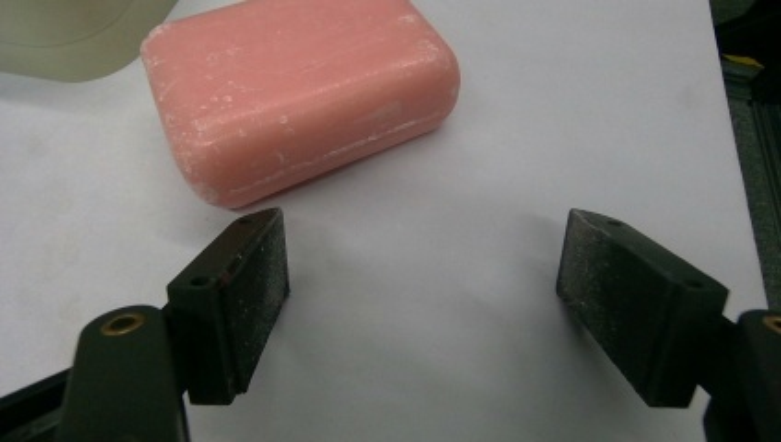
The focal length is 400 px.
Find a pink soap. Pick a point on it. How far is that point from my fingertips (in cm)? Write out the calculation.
Where the fingertips would meet: pixel (421, 244), depth ≈ 11.2 cm
Pink soap: pixel (299, 83), depth ≈ 9.8 cm
Forward = object depth - fingertip depth = 9.8 - 11.2 = -1.4 cm
Right of the fingertips ≈ -3.1 cm
Down from the fingertips ≈ -4.0 cm
Total distance = sqrt(forward^2 + right^2 + down^2) = sqrt((-1.4)^2 + (-3.1)^2 + (-4.0)^2) = 5.3 cm
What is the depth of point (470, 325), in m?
0.102
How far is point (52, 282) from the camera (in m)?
0.105
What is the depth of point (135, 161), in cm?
12.3
